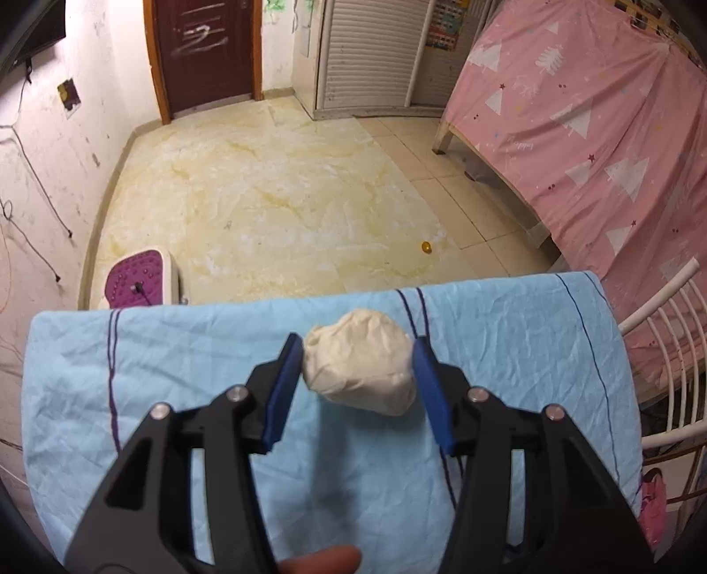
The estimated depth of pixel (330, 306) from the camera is 16.2 centimetres.
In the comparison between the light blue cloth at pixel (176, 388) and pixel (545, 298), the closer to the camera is the light blue cloth at pixel (176, 388).
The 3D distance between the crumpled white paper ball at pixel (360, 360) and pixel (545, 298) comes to 17.7 centimetres.
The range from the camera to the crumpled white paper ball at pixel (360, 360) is 11.5 centimetres.
